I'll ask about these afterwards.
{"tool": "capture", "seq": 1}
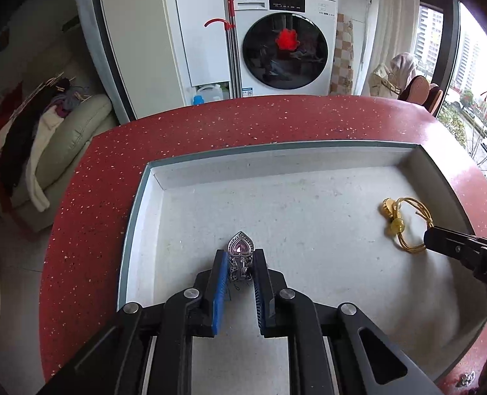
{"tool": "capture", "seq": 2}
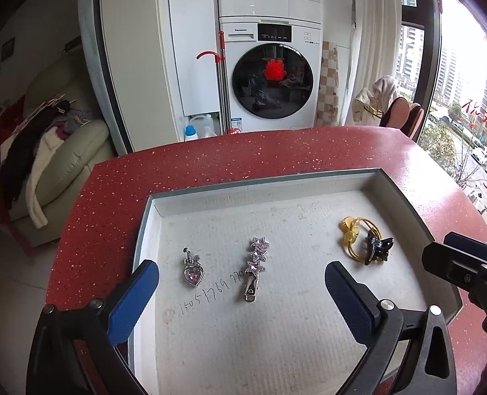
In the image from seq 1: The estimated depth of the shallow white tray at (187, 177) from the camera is 16.2 cm.
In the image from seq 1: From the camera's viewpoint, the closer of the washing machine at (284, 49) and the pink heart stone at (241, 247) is the pink heart stone.
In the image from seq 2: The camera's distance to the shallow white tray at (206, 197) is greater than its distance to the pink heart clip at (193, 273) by 4.3 cm.
